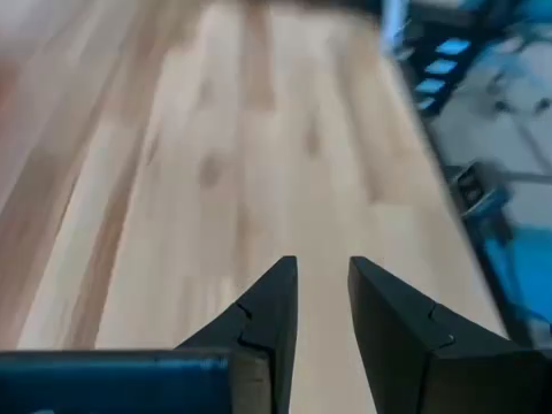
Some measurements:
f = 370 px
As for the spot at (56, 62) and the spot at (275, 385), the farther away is the spot at (56, 62).
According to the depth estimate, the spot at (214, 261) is 292 millimeters from the camera.
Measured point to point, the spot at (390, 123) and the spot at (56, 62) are 379 millimeters apart.
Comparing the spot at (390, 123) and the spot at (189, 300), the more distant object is the spot at (390, 123).
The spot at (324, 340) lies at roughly 269 millimeters from the camera.
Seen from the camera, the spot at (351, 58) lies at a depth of 535 millimeters.
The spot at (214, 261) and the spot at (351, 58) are 388 millimeters apart.
